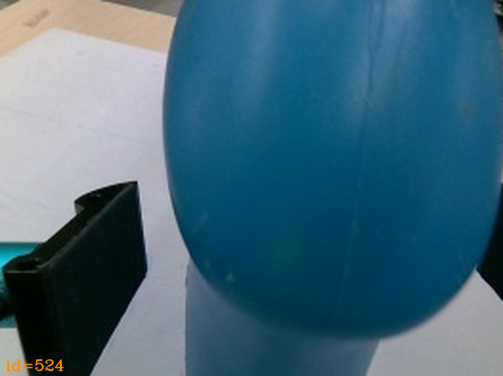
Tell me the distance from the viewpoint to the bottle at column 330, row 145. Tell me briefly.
Roughly 6.0 cm from the viewpoint.

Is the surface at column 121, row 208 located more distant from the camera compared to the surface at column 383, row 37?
yes

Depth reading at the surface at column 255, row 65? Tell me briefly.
6.3 cm, roughly.

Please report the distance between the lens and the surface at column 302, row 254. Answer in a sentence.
That's 5.3 cm.

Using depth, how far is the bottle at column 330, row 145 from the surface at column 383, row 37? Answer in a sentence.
The distance is about 1.8 cm.

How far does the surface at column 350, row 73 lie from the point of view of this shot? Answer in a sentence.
The camera is 6.0 cm from the surface at column 350, row 73.

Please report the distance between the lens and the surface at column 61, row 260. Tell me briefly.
Maybe 7.1 cm.

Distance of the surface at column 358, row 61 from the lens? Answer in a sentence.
I'd say 6.0 cm.

